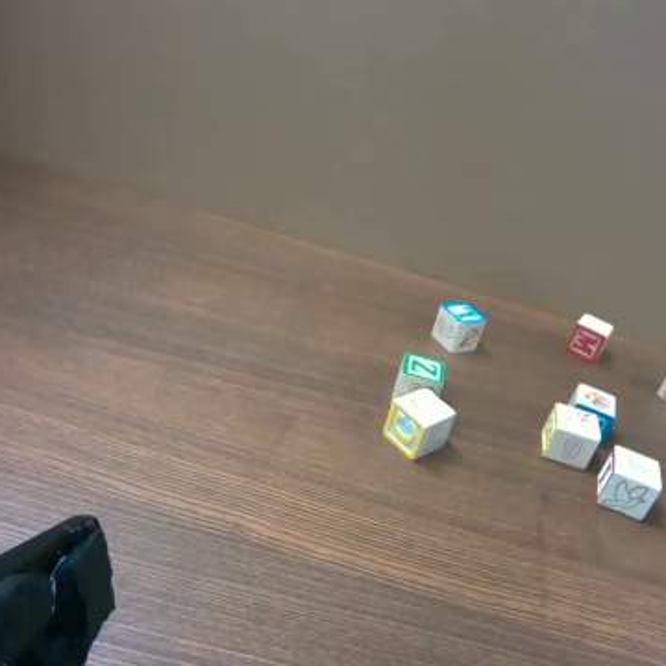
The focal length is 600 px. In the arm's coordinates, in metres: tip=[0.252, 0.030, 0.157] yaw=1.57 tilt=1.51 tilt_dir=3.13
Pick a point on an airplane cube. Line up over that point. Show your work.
Airplane cube: pixel (631, 474)
Going straight down, the gripper lands: below the picture
Gap right in the picture ~ 0.184 m
Gap up in the picture ~ 0.216 m
Picture right, in the arm's axes = (cos(yaw), sin(yaw)) = (cos(1.57), sin(1.57)) = (0.001, 1.000)
Picture up, in the arm's axes = (-sin(yaw), cos(yaw)) = (-1.000, 0.001)
Move = gap right * picture right + gap up * picture up = 0.184 * (0.001, 1.000) + 0.216 * (-1.000, 0.001) = (-0.216, 0.184) m
Target = tip + move = (0.252, 0.030) + (-0.216, 0.184) = (0.036, 0.214) m
Distance to move = sqrt((-0.216)**2 + 0.184**2) = 0.284 m
Lined up before the move (within 0.02 m)? 0.284 >= 0.02, so no
